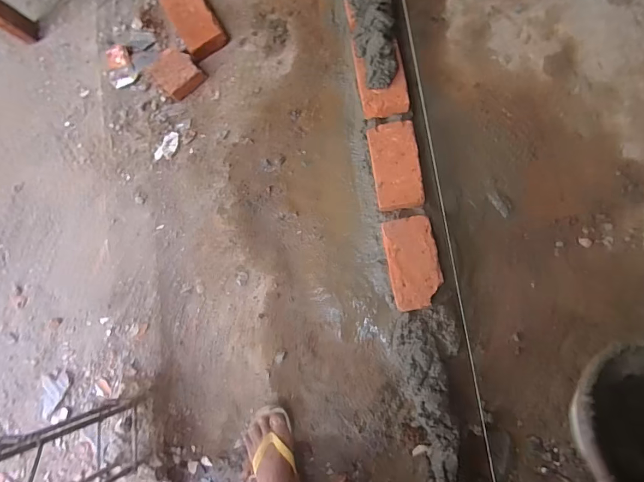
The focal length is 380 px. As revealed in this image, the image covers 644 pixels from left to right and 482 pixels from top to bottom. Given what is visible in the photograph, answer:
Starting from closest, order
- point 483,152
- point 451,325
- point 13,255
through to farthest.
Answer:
1. point 451,325
2. point 483,152
3. point 13,255

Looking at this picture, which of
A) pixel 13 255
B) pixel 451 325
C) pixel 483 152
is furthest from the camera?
pixel 13 255

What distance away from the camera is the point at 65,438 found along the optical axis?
35.13 inches

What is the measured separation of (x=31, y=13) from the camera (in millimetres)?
1070

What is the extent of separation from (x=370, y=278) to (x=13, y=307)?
2.883 feet

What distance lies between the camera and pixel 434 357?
0.79 m

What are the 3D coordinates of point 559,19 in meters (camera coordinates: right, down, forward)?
(0.565, -0.525, 0.900)

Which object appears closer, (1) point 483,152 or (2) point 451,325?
(2) point 451,325

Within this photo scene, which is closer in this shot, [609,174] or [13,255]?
[609,174]

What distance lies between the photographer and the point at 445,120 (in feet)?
2.99

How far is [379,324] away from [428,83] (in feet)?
1.97

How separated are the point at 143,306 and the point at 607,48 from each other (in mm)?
1240

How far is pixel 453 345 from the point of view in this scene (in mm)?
803

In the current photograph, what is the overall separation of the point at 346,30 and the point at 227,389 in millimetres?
934

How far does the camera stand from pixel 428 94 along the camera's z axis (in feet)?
3.07

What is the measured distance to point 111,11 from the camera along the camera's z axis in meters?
1.08

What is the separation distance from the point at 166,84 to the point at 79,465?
3.063 ft

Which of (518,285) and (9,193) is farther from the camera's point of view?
(9,193)

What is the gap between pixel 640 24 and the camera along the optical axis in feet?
2.85

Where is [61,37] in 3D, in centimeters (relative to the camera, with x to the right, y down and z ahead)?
(-71.2, -55.7, 108.3)

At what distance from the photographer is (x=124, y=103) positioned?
1.02 m

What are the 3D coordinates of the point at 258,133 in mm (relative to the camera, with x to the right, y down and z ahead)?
(-159, -273, 988)

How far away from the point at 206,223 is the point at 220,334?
0.897 ft
